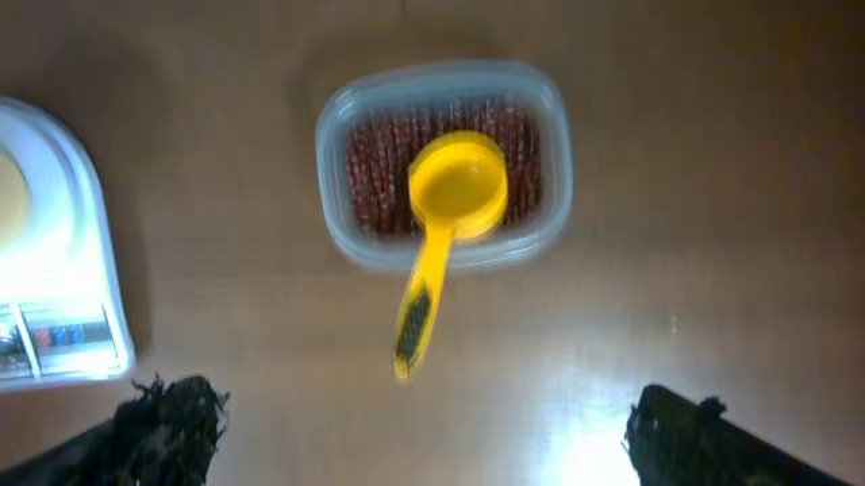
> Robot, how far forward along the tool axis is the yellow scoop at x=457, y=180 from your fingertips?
~0.218 m
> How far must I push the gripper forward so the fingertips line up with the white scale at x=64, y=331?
~0.215 m
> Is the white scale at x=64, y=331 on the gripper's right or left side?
Left
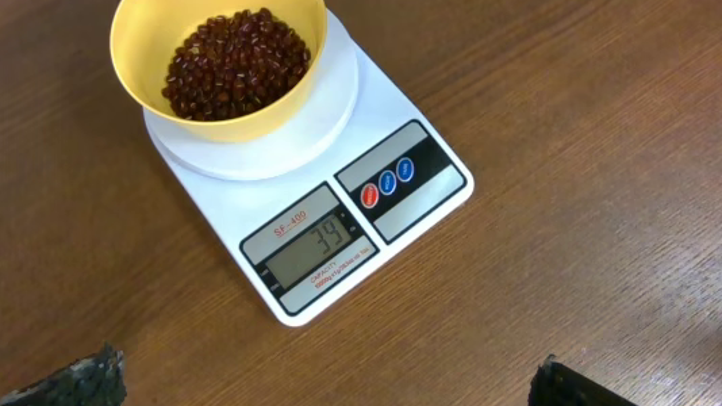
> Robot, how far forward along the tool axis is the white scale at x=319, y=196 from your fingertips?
~0.185 m
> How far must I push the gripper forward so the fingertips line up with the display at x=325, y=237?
~0.171 m
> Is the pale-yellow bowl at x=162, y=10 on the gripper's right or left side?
Left
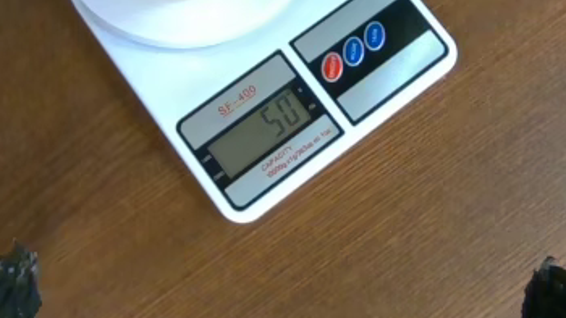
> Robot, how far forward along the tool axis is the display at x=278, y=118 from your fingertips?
~0.170 m
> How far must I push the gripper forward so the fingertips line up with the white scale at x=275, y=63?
~0.187 m
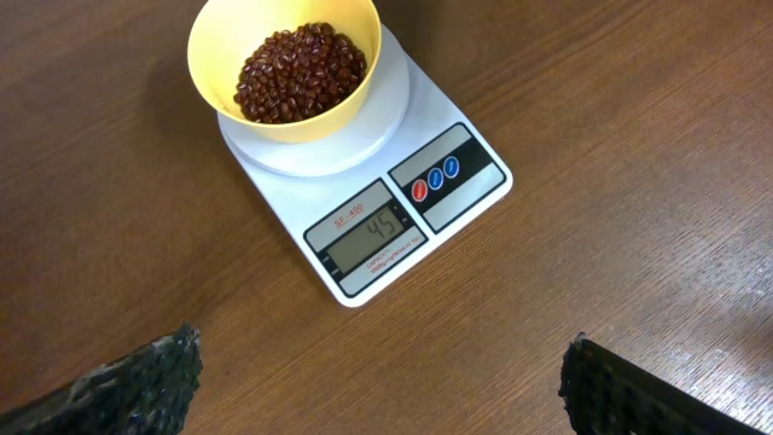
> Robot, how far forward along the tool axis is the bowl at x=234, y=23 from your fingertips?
~0.224 m
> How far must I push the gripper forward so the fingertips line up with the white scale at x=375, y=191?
~0.185 m
